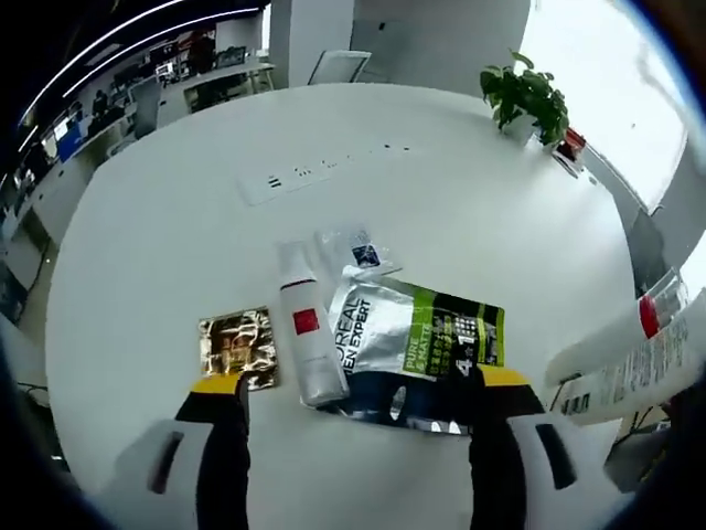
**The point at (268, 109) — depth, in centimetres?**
45.8 cm

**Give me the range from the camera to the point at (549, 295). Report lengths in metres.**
0.218 m

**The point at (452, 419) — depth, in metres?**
0.137 m

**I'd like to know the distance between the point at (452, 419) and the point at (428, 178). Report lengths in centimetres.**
30.4 cm

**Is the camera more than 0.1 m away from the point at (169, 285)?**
yep

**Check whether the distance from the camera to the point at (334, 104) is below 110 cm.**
yep

